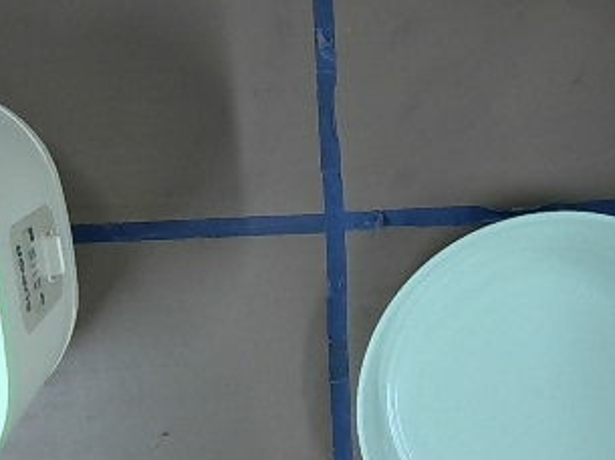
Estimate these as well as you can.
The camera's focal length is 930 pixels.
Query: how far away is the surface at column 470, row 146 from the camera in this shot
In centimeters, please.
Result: 47.6 centimeters
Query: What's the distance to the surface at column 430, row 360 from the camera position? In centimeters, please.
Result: 48.5 centimeters
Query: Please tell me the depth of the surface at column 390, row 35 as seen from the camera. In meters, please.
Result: 0.465 meters
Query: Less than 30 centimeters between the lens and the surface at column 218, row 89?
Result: no
